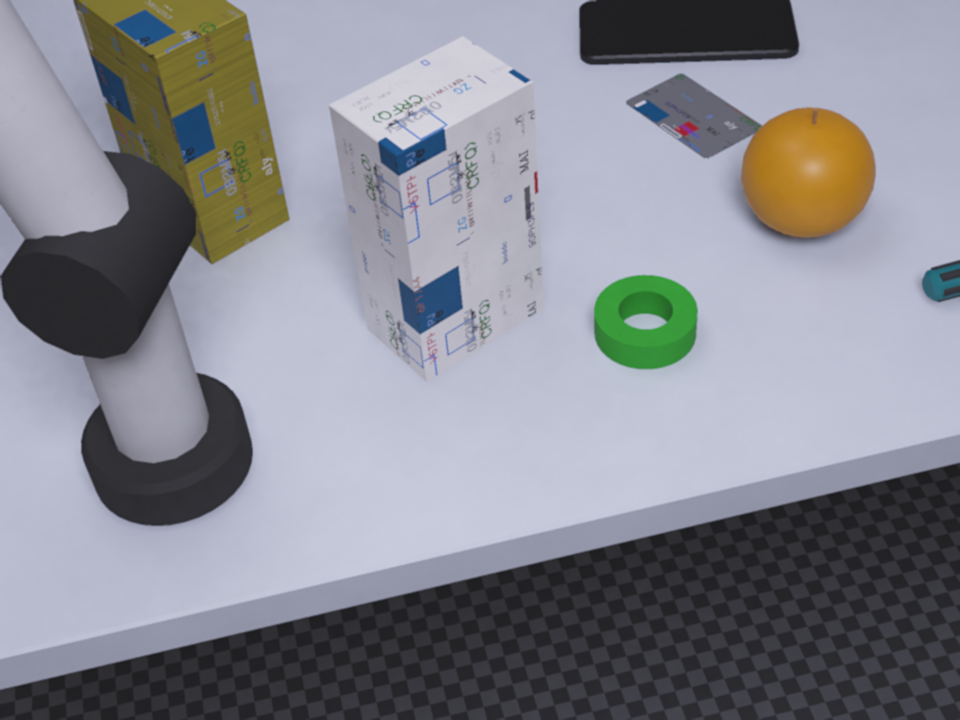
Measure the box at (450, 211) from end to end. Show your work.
True size ≈ 17.8 cm
Edge pixels: (424, 56), (475, 350)
Apparent size = √((475 − 424)² + (350 − 56)²) = 298 px
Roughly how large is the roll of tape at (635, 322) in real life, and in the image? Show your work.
True size ≈ 5.9 cm
Edge pixels: (594, 322), (696, 322)
Apparent size = 696 − 594 = 102 px
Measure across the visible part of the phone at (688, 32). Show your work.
True size ≈ 15.9 cm
Edge pixels: (579, 32), (796, 32)
Apparent size = 796 − 579 = 217 px
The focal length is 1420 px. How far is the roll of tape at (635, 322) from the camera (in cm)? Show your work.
Distance from the camera = focal length × true size / apparent size = 1420 × 5.9 / 102 = 82.1 cm
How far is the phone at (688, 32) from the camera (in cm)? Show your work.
Distance from the camera = focal length × true size / apparent size = 1420 × 15.9 / 217 = 104.0 cm
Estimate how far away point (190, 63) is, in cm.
82.2
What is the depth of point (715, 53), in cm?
103.2
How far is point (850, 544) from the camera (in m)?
1.689
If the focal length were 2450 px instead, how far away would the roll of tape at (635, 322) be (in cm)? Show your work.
Distance from the camera = focal length × true size / apparent size = 2450 × 5.9 / 102 = 141.7 cm
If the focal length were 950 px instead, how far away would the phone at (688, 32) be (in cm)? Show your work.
Distance from the camera = focal length × true size / apparent size = 950 × 15.9 / 217 = 69.6 cm
